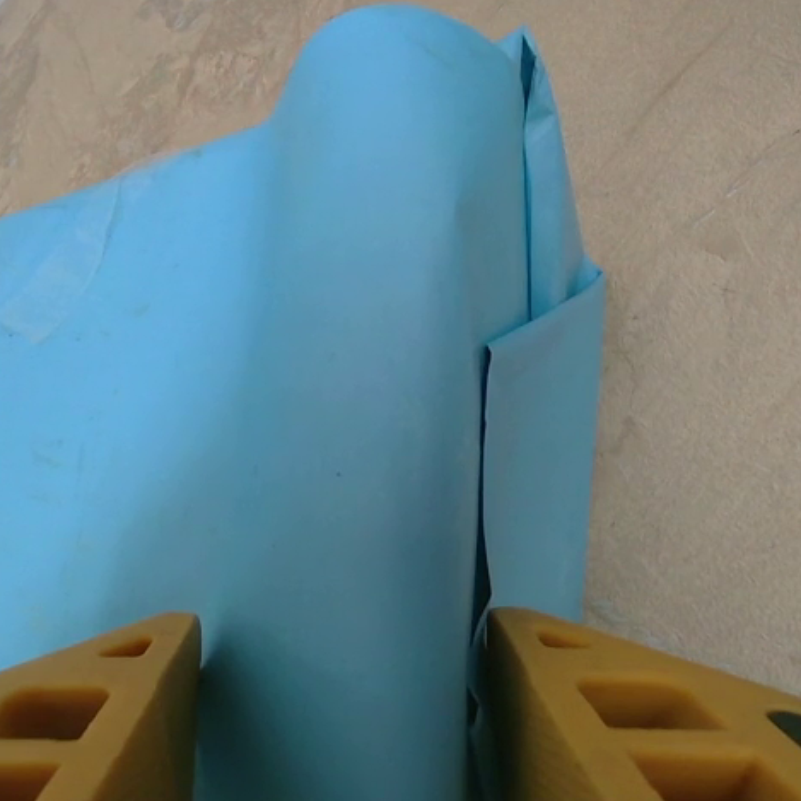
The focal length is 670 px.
the paper near x=226, y=385 in-plane fingertip correction:
Left 1.9 cm and up 2.6 cm.
the paper near x=226, y=385 approach-axis distance ahead of gripper:
2.9 cm.
